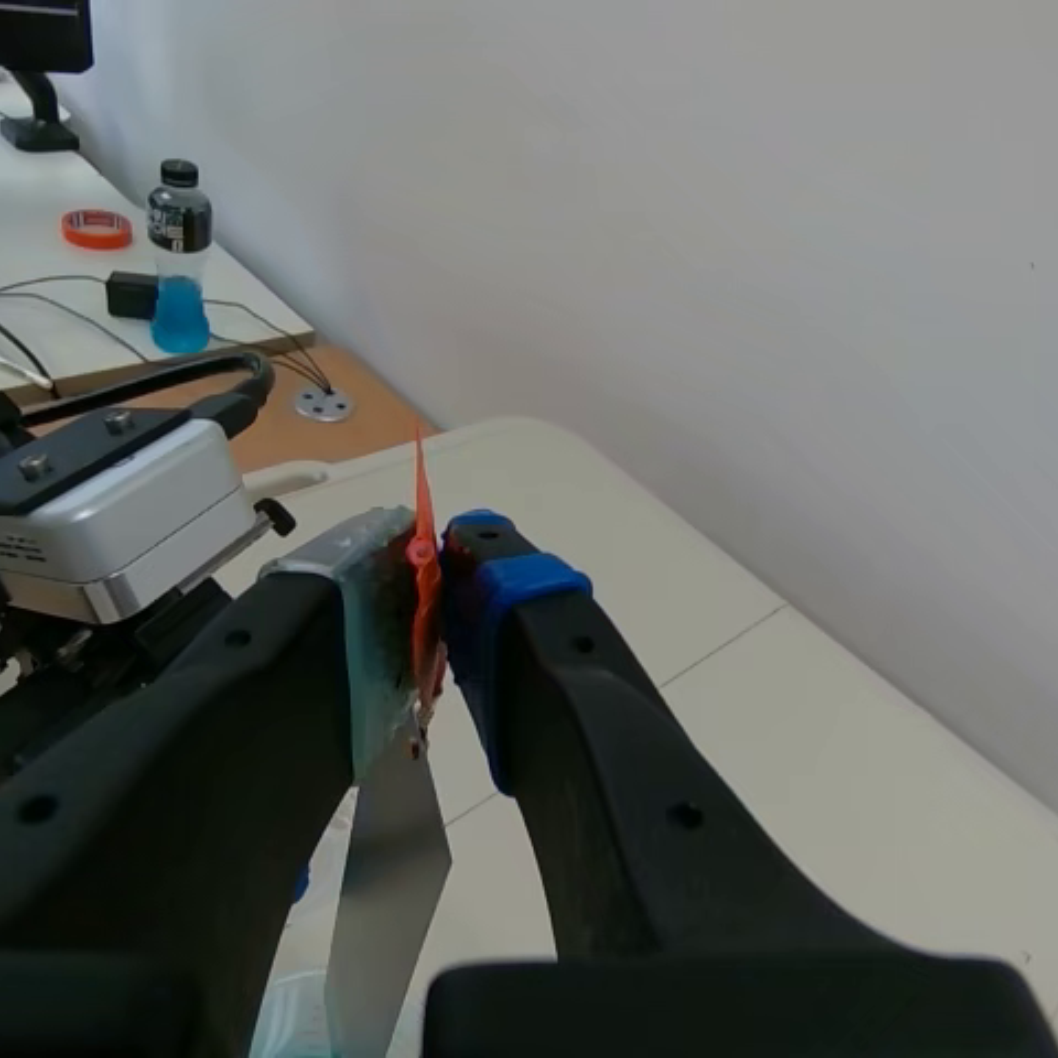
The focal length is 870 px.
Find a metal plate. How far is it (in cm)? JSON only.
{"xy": [322, 406], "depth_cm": 107.0}
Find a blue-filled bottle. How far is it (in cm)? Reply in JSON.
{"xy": [181, 210], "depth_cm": 95.9}
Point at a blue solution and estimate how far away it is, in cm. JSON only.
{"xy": [181, 320], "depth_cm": 106.5}
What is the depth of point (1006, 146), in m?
0.560
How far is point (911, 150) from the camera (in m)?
0.601
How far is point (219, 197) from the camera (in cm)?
130.1
